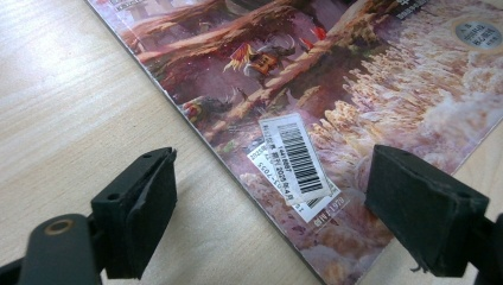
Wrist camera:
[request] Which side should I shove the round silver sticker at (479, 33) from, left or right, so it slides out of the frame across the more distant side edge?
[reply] right
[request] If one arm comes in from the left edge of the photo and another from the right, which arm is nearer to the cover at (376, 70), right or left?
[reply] right
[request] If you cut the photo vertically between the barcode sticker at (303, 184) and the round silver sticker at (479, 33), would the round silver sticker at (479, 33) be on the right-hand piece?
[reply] yes
